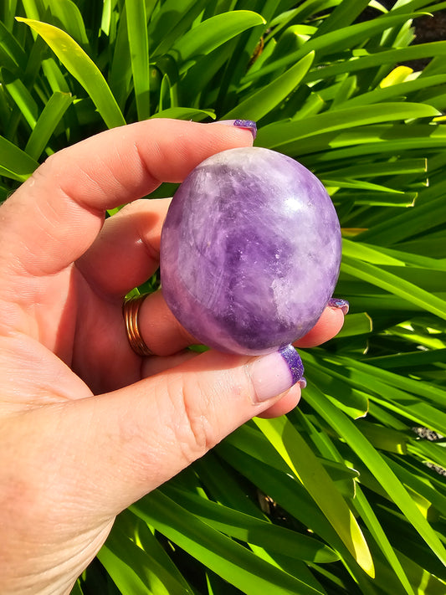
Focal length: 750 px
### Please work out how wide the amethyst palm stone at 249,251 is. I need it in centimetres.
5.2 centimeters.

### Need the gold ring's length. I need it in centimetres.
2.2 centimeters.

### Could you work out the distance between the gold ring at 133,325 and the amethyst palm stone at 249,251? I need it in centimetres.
8.7 centimeters.

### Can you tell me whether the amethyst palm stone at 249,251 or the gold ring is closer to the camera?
The amethyst palm stone.

